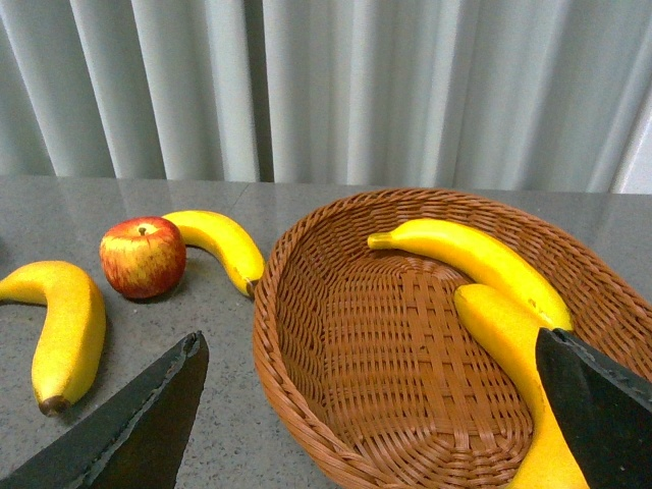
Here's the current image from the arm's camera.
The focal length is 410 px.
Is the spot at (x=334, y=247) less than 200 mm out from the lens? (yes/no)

No

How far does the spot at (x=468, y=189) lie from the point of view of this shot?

About 654 mm

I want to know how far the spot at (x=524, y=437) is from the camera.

About 241 mm

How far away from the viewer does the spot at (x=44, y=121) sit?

About 608 mm

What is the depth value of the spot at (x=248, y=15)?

About 538 mm

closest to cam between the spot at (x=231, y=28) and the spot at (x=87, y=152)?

The spot at (x=231, y=28)

